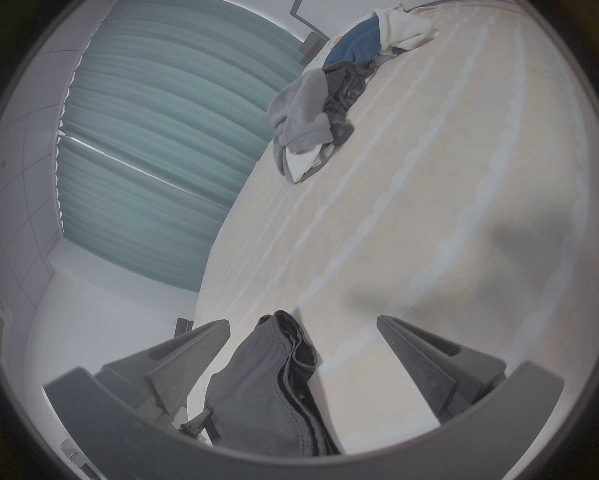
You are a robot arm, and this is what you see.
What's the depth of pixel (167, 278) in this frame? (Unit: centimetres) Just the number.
196.2
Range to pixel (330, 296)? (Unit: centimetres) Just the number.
16.0
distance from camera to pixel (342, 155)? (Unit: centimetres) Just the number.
23.4
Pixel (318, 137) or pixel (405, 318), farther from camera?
pixel (318, 137)
